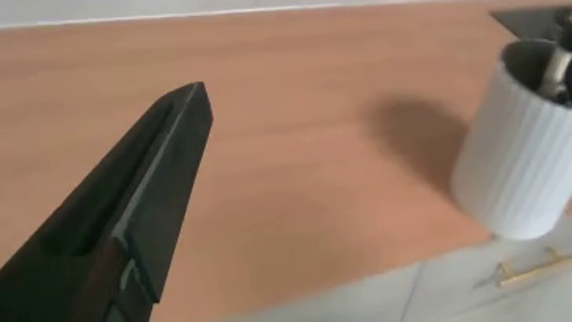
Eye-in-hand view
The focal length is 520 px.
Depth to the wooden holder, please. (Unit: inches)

No wooden holder in view, so I can't say.

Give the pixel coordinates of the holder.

(522, 151)

